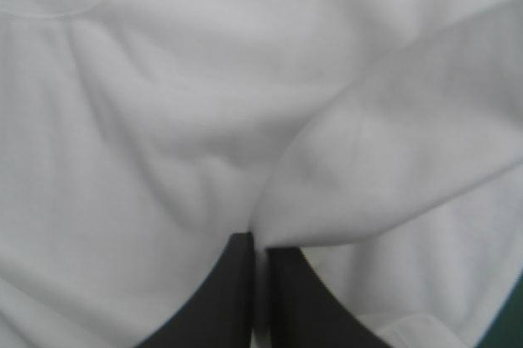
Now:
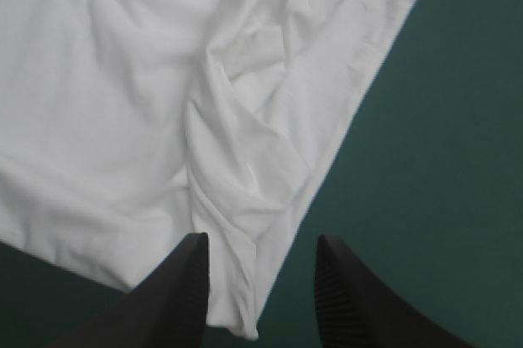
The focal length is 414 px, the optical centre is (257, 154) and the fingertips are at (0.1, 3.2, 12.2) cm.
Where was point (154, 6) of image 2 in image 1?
[160, 37]
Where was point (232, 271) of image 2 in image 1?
out of view
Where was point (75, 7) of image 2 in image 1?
[52, 49]
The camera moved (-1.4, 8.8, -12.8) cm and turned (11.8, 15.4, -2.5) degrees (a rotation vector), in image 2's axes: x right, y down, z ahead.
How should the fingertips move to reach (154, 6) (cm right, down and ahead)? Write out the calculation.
In image 1: (160, 37)
Lens distortion: small
With the camera's turn undone = (160, 37) rotated by (-11.8, -15.4, 2.5) degrees = (42, 111)
Shift in x = 42 − 154 = -112 px
Pixels from centre = 42 − 257 = -215 px
Depth = (focal length × move right − pixels from centre × move ahead) / shift = (414 × (-1.4) − (-215) × (-12.8)) / (-112) = (-579.6 − 2752) / (-112) = -3331.6 / (-112) = 29.7 cm
Right of the camera = (x − centre x) × depth / focal length = (154 − 257) × 29.7 / 414 = -7.4 cm
Down from the camera = (y − centre y) × depth / focal length = (6 − 154) × 29.7 / 414 = -10.6 cm
Offset = (right, down, depth) − fingertips = (-7.4, -10.6, 29.7) − (0.1, 3.2, 12.2) = (-7.5, -13.8, 17.5) cm
Is that point where the fingertips would close? no
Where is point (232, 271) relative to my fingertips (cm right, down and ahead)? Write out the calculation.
In image 1: out of view, so can't triangulate
Estimated depth ≈ 29.3 cm
Right of the camera = (x − centre x) × depth / focal length = (232 − 257) × 29.3 / 414 = -1.8 cm
Down from the camera = (y − centre y) × depth / focal length = (271 − 154) × 29.3 / 414 = 8.3 cm
Offset = (right, down, depth) − fingertips = (-1.8, 8.3, 29.3) − (0.1, 3.2, 12.2) = (-1.9, 5.1, 17.1) cm
Is that point where the fingertips would close? no
